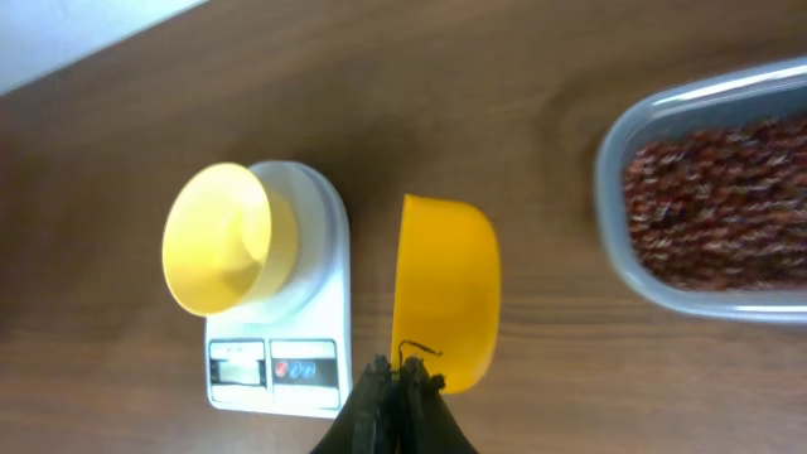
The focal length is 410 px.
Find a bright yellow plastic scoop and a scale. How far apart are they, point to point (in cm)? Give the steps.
Bright yellow plastic scoop: pixel (449, 269), depth ≈ 11.0 cm
Scale: pixel (275, 339), depth ≈ 35.2 cm
Offset in the image plane ≈ 14.8 cm
Depth offset = 35.2 - 11.0 = 24.2 cm
Straight-line distance = √(offset in the image plane² + depth offset²) = √(14.8² + 24.2²) = 28.4 cm
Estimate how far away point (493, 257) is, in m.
0.12
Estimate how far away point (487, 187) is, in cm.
32.1
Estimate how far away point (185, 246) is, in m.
0.35
